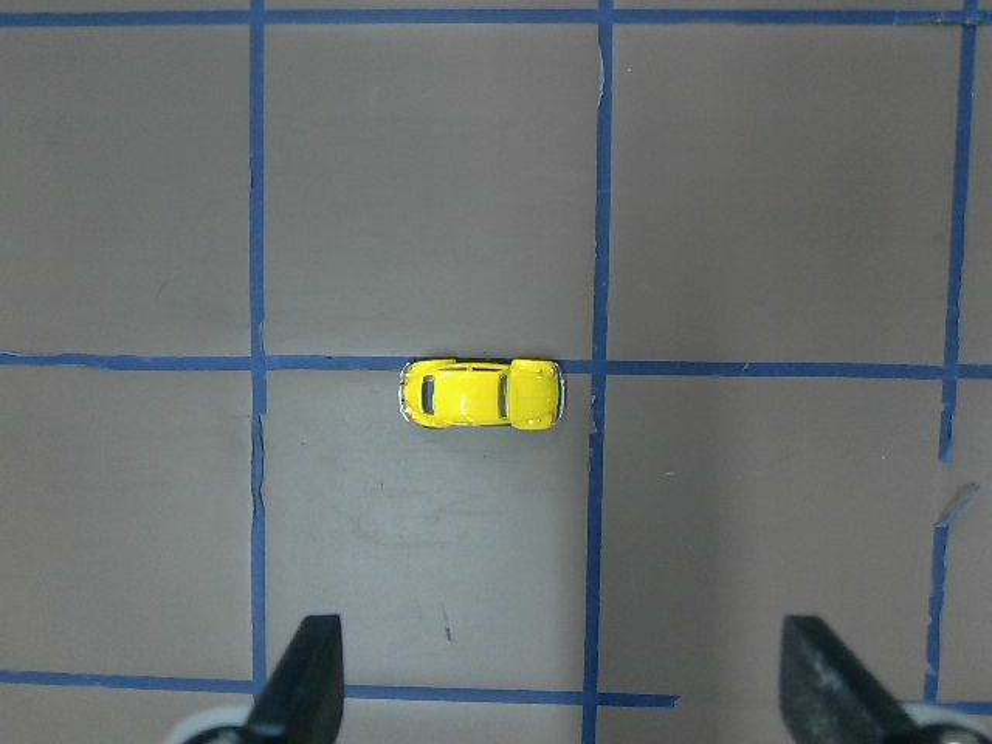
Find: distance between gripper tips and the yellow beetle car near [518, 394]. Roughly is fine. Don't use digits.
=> thirty-one centimetres
